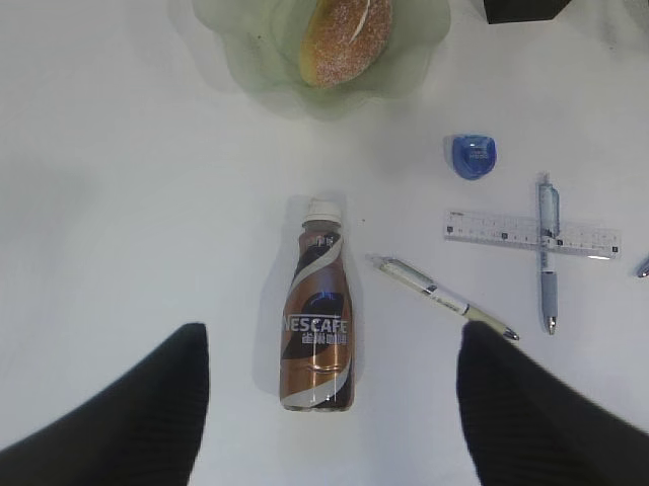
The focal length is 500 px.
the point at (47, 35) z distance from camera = 0.445 meters
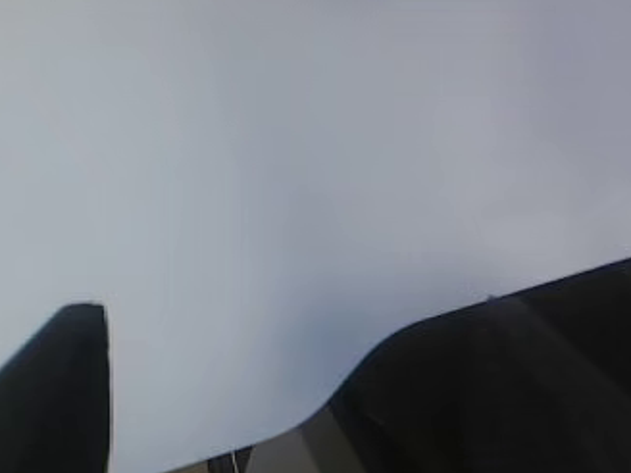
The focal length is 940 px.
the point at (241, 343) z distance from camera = 0.345 meters
